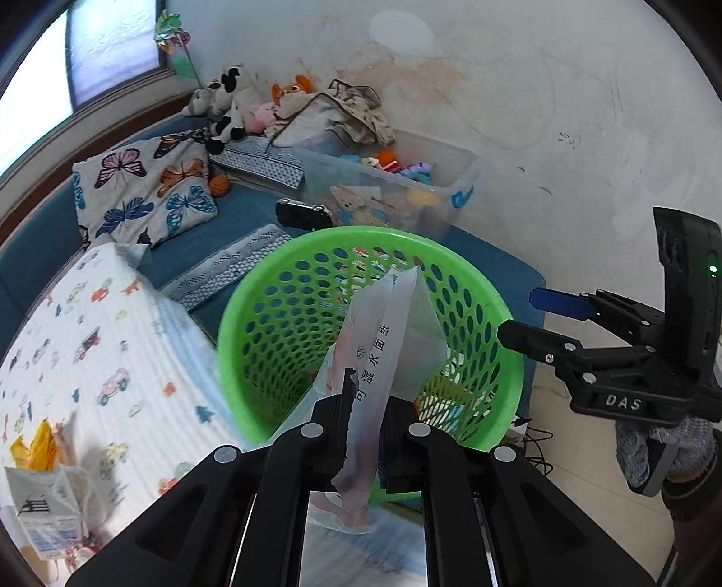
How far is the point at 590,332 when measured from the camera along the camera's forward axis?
731mm

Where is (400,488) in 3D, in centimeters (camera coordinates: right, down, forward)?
(1.1, 5.0, 6.5)

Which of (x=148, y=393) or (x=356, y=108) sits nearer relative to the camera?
(x=148, y=393)

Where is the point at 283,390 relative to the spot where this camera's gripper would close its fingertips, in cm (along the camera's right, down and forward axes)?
(-9.9, 7.2, 20.7)

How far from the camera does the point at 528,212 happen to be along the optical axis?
0.658 meters

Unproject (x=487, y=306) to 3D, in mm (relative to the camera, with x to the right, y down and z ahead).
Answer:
(132, -1, 267)

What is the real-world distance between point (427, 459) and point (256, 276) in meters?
0.229

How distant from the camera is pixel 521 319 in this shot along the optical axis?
0.618 m

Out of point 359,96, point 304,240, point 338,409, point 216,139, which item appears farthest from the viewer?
point 216,139

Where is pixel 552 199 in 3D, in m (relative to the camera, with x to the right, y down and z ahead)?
(0.527, -0.295, 0.586)

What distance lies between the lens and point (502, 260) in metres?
0.745

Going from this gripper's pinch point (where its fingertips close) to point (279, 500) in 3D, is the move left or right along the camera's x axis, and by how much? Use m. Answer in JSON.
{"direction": "left", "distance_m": 0.018}

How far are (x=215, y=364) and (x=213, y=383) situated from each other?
19 millimetres

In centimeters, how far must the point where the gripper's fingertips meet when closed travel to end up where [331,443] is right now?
5.6

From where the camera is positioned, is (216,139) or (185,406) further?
(216,139)

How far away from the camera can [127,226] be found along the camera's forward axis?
2.234 ft

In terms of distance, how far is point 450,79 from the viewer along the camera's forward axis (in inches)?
20.62

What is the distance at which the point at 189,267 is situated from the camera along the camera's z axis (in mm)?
706

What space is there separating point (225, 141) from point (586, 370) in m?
1.228

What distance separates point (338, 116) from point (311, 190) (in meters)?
0.261

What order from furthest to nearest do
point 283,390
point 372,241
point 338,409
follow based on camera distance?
point 283,390 → point 372,241 → point 338,409

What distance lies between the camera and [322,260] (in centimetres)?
31.1

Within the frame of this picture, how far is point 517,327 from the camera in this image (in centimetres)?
14.5

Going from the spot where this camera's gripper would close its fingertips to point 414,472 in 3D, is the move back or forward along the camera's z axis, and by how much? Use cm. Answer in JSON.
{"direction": "back", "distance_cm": 6.6}

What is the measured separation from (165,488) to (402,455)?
0.198 metres

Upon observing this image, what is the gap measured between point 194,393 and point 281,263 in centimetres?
15.1

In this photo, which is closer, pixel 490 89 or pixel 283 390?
pixel 283 390
